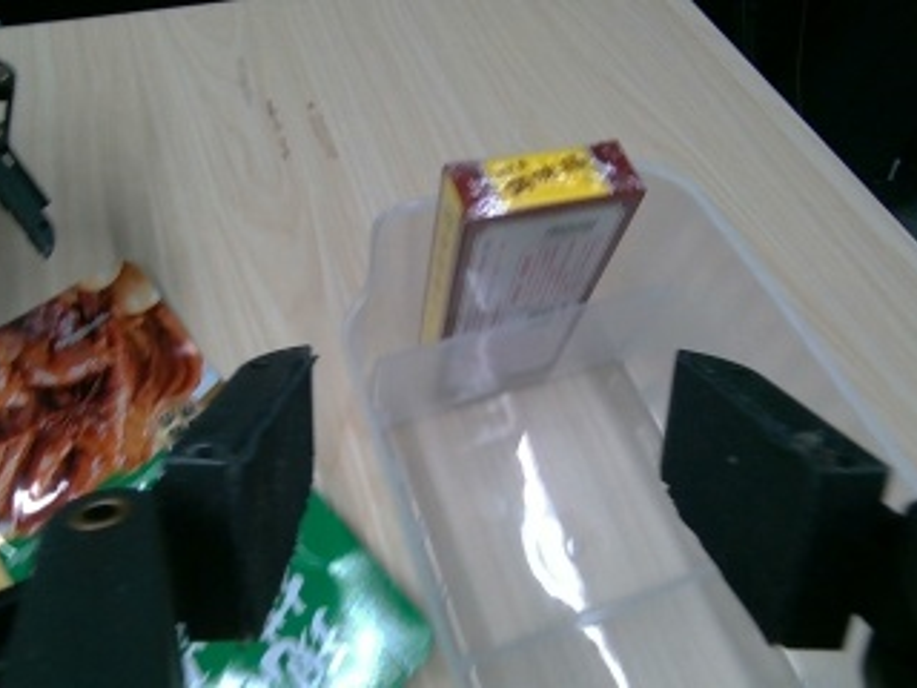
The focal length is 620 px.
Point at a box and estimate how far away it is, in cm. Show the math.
Pixel: (531, 250)
Edges: (434, 252), (627, 226)
Span in pixels = √((627 − 434)² + (252 − 226)²) = 195 px
Physical span ≈ 6.4 cm
Depth = focal length × physical span / span in pixels = 620 × 6.4 / 195 = 20.3 cm
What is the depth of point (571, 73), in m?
0.418
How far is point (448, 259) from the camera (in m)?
0.203
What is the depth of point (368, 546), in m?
0.250
